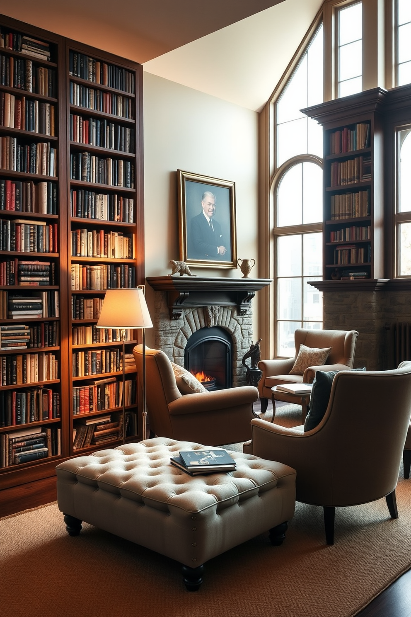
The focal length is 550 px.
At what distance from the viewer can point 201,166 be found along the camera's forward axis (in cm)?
634

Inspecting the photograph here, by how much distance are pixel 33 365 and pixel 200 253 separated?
263 centimetres

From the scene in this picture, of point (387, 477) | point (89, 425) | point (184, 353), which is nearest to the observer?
point (387, 477)

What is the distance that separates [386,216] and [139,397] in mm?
3507

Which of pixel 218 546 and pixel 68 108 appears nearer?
pixel 218 546

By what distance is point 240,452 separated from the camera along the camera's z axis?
14.9ft

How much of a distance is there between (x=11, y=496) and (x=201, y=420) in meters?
1.46

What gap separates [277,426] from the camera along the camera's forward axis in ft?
10.7

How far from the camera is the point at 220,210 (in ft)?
21.6

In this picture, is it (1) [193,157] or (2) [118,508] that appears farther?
(1) [193,157]

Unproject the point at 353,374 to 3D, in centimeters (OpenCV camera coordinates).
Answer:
(75, 33, 278)

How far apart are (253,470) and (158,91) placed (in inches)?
171

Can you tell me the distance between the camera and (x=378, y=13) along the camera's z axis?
612 centimetres

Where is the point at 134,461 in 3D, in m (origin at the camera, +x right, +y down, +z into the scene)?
(-0.40, 0.86, 3.07)

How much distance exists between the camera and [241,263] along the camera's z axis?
6738 mm

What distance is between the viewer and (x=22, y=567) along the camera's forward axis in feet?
8.91

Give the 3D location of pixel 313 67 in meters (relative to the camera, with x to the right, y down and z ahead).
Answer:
(1.35, -3.03, 6.89)

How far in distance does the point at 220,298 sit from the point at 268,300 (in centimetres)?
123

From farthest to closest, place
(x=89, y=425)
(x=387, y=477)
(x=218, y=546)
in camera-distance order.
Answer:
(x=89, y=425) → (x=387, y=477) → (x=218, y=546)

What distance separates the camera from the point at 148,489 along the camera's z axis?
262 cm

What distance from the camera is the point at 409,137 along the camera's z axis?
20.1 ft

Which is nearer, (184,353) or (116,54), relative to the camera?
(116,54)

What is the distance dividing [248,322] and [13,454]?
3507 millimetres
